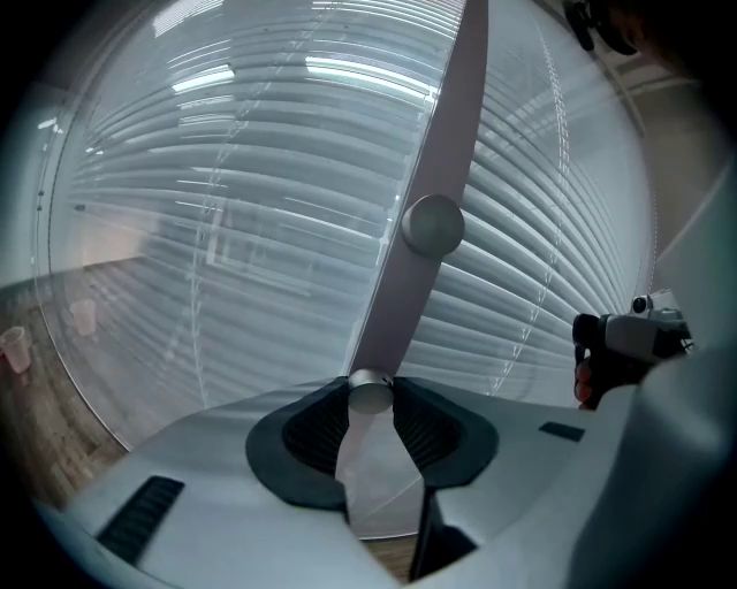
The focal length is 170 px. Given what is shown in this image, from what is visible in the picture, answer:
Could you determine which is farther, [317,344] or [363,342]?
[317,344]

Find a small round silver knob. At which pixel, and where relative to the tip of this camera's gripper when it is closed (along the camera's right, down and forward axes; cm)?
(369, 392), offset (-0.8, 0.5, -1.5)

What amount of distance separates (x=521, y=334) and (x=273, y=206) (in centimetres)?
27.8

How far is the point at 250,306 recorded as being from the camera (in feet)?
0.407

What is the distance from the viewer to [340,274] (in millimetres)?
124

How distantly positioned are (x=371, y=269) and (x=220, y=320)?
0.137 m

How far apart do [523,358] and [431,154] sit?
0.823 ft

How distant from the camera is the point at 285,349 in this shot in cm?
13.4

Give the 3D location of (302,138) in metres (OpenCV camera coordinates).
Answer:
(-0.049, -0.115, 0.098)

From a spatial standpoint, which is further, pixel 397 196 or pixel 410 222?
pixel 397 196

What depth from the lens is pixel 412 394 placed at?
0.079m

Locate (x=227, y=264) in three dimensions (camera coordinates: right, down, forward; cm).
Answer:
(-11.2, -2.4, 11.5)

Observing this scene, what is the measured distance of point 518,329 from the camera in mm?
162

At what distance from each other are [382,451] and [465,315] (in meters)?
0.204

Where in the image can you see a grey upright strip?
(443, 128)

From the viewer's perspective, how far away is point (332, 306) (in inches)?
5.09

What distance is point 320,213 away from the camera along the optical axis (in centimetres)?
11.3

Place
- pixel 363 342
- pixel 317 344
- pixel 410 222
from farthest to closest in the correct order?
pixel 317 344
pixel 363 342
pixel 410 222

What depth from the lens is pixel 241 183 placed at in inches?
4.00
